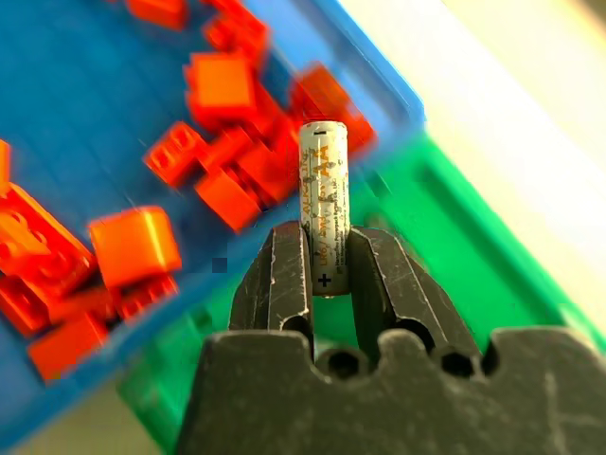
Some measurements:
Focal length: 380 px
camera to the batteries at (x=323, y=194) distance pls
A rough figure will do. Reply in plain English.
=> The distance from the camera to the batteries at (x=323, y=194) is 10 cm.
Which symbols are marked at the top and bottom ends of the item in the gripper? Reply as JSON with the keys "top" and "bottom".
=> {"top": "-", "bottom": "+"}
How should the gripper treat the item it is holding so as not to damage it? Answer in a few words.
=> Grip gently, don't crush or puncture it.
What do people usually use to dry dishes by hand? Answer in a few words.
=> A tea towel.
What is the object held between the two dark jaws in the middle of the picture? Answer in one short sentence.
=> It is a worn cylindrical battery.
